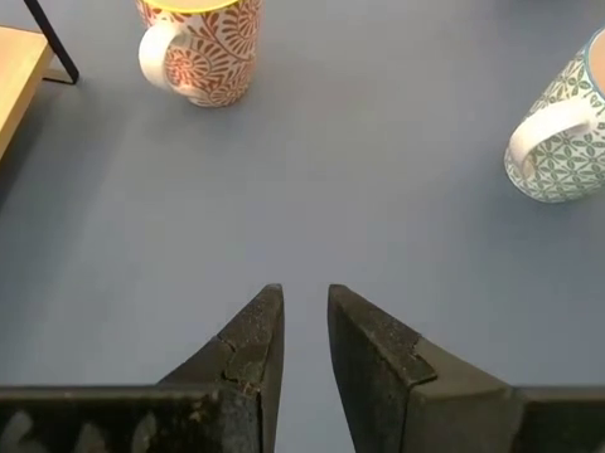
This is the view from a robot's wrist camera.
<question>How far is the teal-patterned mug beyond where the jaws currently end, along the gripper axis? Answer in inches. Roughly is fine.</question>
<answer>That'd be 6 in.</answer>
<question>The cup at (x=199, y=39): lateral and vertical shift needed to align the TCP? Answer in inches. Roughly is fine.</question>
<answer>Move 2 in to the left and 3 in up to align with the cup at (x=199, y=39).</answer>
<question>How much do I need to move up or down, in my own frame, to center the gripper on the teal-patterned mug? Answer in inches. Roughly is fine.</question>
<answer>Nudge it 1 in up.</answer>
<question>Check: the teal-patterned mug lies to the left of the end effector?</question>
<answer>No</answer>
